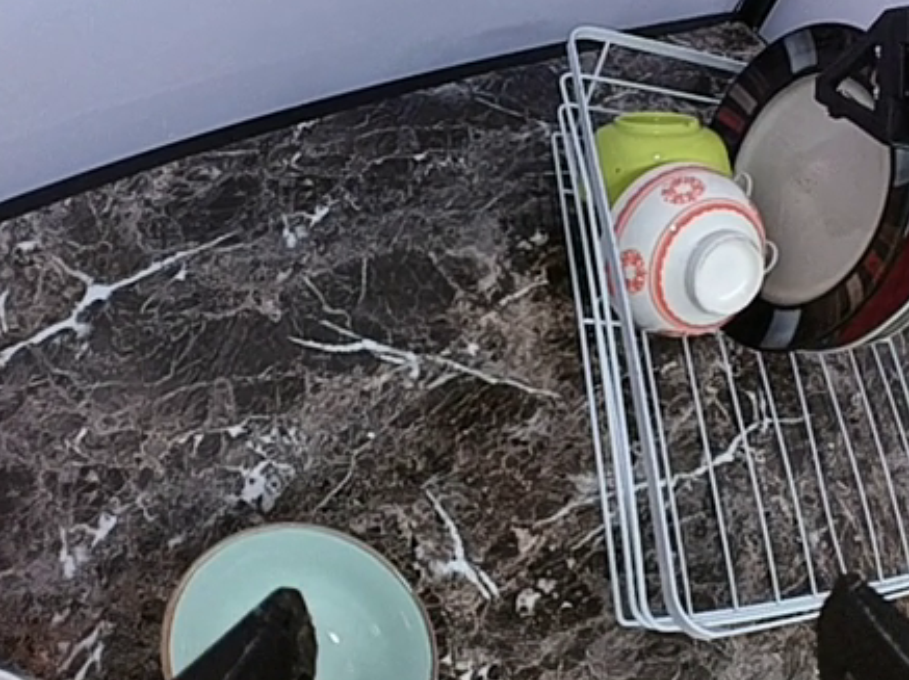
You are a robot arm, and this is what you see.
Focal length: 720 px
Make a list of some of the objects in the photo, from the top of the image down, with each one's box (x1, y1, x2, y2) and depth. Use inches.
green bowl: [595, 112, 732, 204], 17.7 in
white bowl with red pattern: [612, 162, 776, 337], 15.7 in

